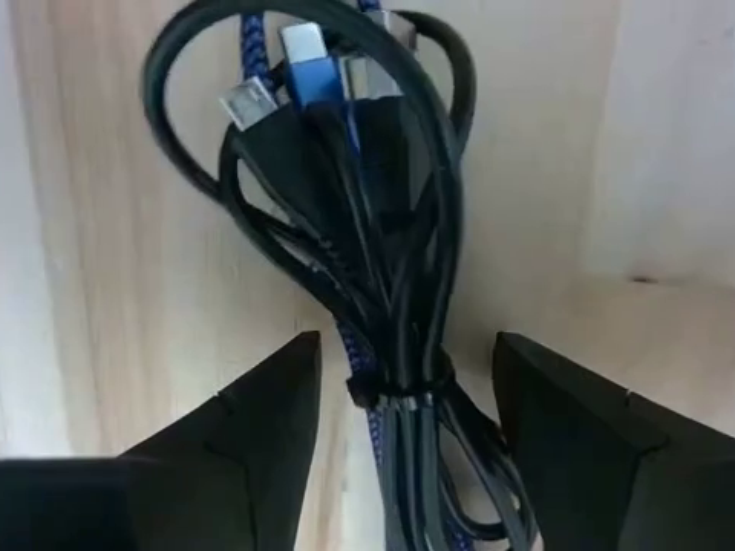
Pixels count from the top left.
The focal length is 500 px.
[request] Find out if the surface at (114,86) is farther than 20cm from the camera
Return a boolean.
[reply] false
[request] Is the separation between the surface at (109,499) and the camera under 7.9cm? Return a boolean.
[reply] true
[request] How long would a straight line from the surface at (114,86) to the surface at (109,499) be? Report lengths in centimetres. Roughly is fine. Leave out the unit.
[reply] 9
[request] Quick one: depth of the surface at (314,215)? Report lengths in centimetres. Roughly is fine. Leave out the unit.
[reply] 8
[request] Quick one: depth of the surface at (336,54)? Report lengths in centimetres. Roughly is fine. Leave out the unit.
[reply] 8
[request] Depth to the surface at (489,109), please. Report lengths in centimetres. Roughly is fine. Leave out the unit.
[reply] 9
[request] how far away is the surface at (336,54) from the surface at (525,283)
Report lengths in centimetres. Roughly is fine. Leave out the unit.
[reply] 6
